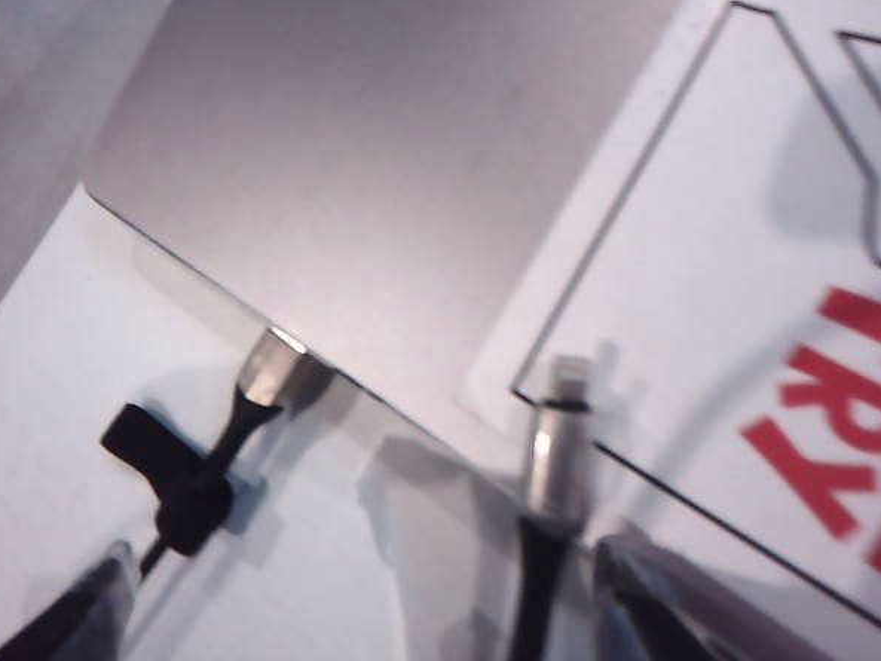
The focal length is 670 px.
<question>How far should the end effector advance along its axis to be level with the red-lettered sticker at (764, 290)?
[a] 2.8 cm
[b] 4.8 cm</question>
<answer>[a] 2.8 cm</answer>
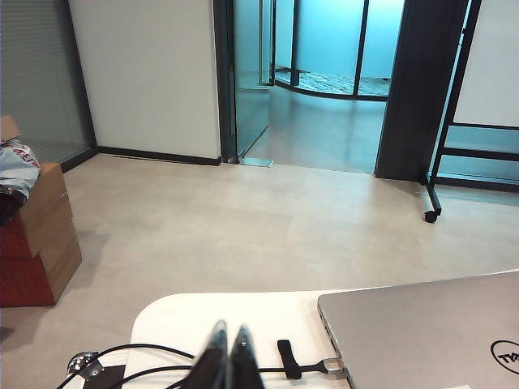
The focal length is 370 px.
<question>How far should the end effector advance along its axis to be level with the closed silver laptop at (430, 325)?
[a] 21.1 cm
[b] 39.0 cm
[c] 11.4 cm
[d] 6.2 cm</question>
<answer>[a] 21.1 cm</answer>
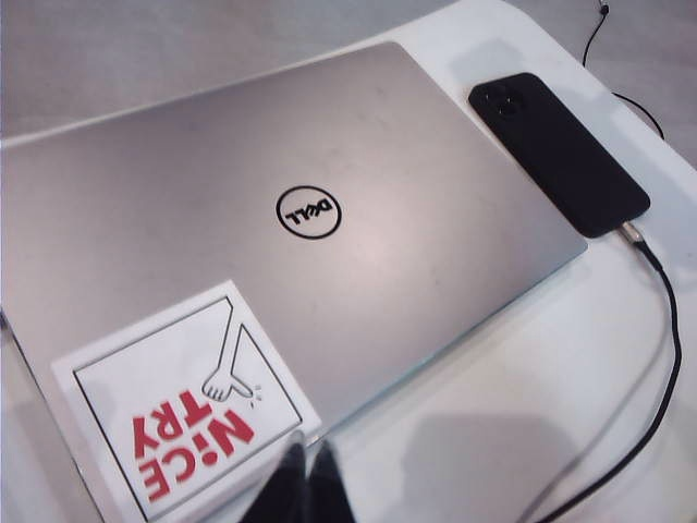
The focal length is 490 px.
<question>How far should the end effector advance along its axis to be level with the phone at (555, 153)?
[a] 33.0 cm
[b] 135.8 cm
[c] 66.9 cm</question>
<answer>[a] 33.0 cm</answer>
